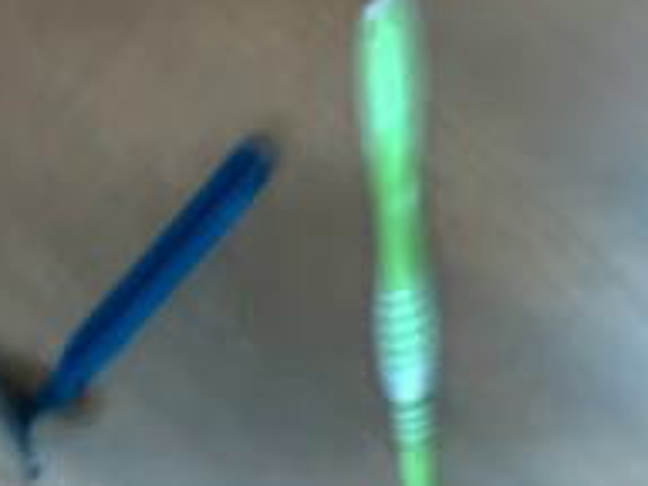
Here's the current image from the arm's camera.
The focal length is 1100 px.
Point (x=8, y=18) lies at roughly 34.5 cm from the camera.
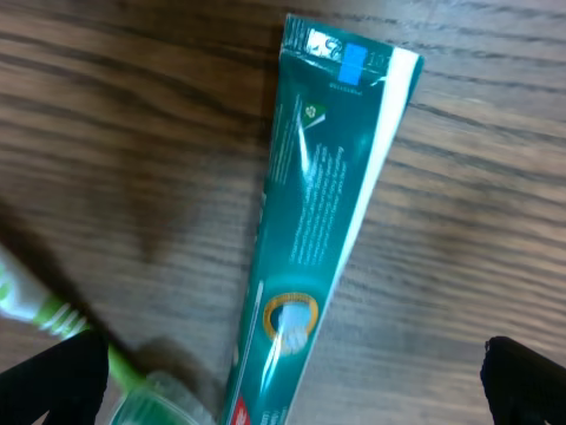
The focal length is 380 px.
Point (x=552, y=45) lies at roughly 8.6 cm from the camera.
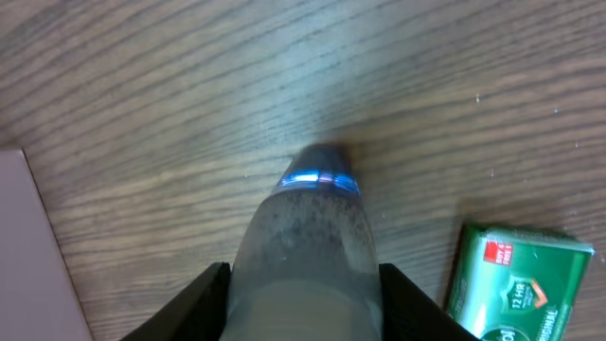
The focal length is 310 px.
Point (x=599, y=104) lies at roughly 16.0 cm from the camera.
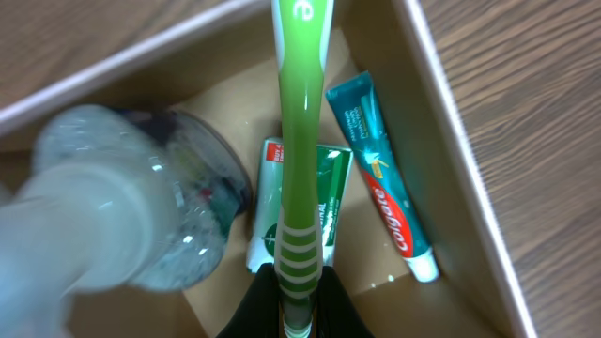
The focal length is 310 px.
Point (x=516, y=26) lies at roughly 20.2 cm from the camera.
